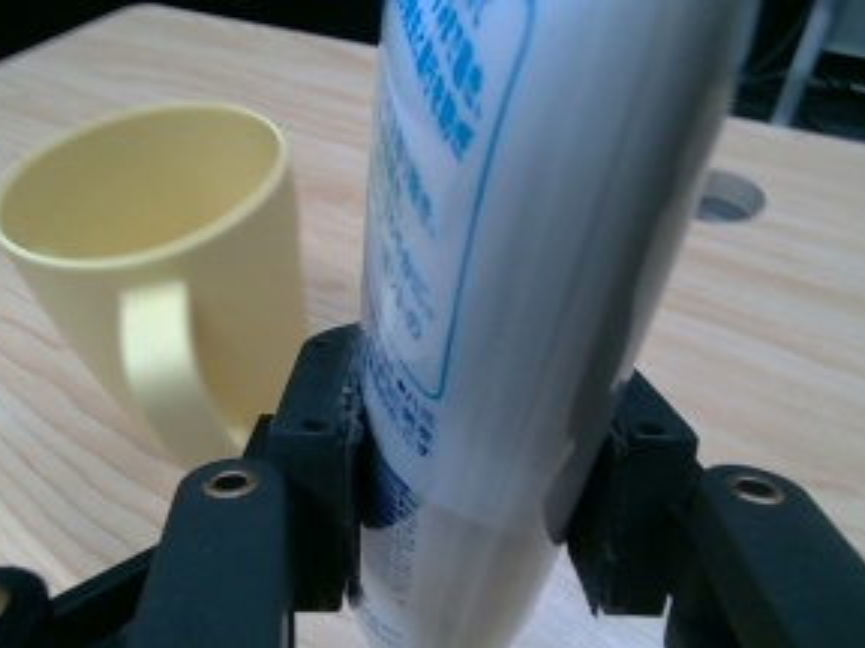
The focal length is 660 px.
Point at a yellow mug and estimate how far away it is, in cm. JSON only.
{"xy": [142, 214], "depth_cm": 23.4}
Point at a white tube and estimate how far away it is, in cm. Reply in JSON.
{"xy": [554, 100], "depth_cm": 4.6}
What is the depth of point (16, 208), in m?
0.19
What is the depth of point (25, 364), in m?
0.28
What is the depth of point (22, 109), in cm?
46.4
